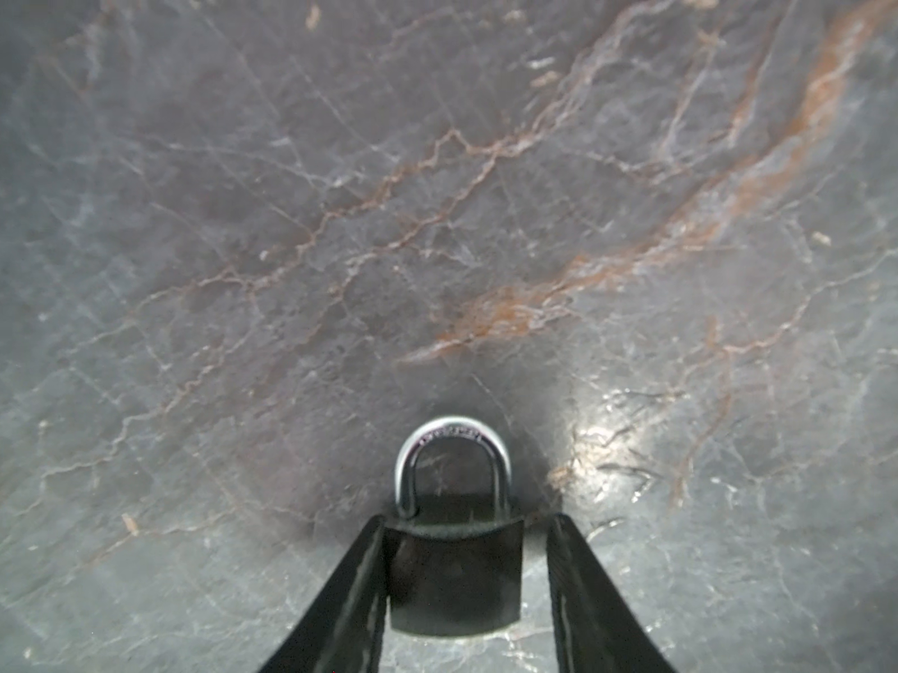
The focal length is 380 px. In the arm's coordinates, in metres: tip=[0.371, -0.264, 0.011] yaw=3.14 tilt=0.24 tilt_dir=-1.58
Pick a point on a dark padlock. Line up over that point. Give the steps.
Dark padlock: at (456, 574)
Going straight down, the gripper lands at: (464, 542)
Gap right in the picture ~ -0.002 m
Gap up in the picture ~ 0.001 m
Picture right, in the arm's axes = (cos(yaw), sin(yaw)) = (cos(3.14), sin(3.14)) = (-1.000, 0.002)
Picture up, in the arm's axes = (-sin(yaw), cos(yaw)) = (-0.002, -1.000)
Move = gap right * picture right + gap up * picture up = -0.002 * (-1.000, 0.002) + 0.001 * (-0.002, -1.000) = (0.002, -0.001) m
Target = tip + move = (0.371, -0.264) + (0.002, -0.001) = (0.373, -0.265) m
Length of the move = sqrt(0.002**2 + (-0.001)**2) = 0.002 m
Lined up already (within 0.02 m)? 0.002 < 0.02, so yes
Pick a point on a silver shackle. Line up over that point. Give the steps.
Silver shackle: at (451, 443)
Going straight down, the gripper lands at: (464, 542)
Gap right in the picture ~ -0.003 m
Gap up in the picture ~ 0.024 m
Picture right, in the arm's axes = (cos(yaw), sin(yaw)) = (cos(3.14), sin(3.14)) = (-1.000, 0.002)
Picture up, in the arm's axes = (-sin(yaw), cos(yaw)) = (-0.002, -1.000)
Move = gap right * picture right + gap up * picture up = -0.003 * (-1.000, 0.002) + 0.024 * (-0.002, -1.000) = (0.003, -0.024) m
Target = tip + move = (0.371, -0.264) + (0.003, -0.024) = (0.374, -0.288) m
Length of the move = sqrt(0.003**2 + (-0.024)**2) = 0.024 m
Lined up already (within 0.02 m)? 0.024 >= 0.02, so no
